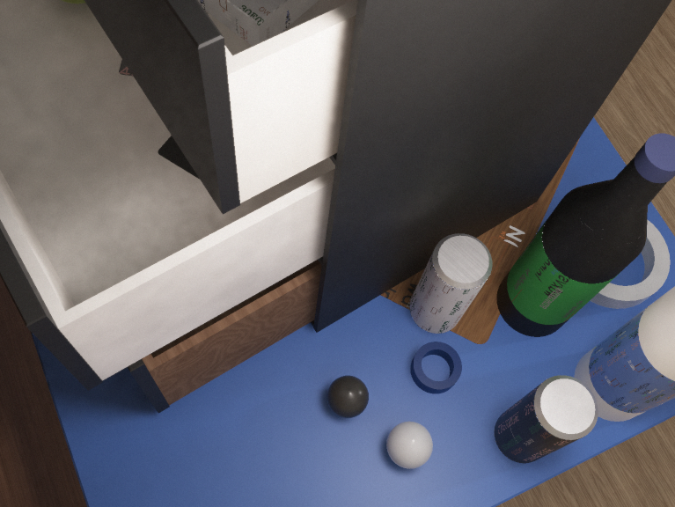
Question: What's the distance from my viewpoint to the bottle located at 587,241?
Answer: ~603 mm

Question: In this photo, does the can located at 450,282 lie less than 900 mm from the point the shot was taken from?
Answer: Yes

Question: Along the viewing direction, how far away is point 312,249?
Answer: ~592 mm

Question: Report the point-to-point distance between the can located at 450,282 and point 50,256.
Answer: ~328 mm

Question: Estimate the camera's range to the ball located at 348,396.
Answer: ~705 mm

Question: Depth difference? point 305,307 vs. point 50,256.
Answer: ~114 mm

